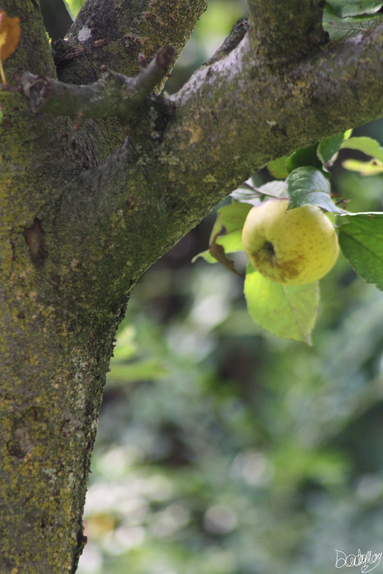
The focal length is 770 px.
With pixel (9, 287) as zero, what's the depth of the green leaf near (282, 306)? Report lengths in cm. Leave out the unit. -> 13.4
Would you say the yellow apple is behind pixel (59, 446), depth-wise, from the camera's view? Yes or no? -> Yes
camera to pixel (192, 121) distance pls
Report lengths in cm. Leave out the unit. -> 43.1
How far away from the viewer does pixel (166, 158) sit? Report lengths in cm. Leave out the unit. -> 43.4
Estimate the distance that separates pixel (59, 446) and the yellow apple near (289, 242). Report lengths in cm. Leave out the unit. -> 20.2
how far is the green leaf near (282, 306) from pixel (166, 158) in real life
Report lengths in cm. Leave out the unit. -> 18.4
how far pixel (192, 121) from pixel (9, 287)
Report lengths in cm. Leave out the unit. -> 14.1
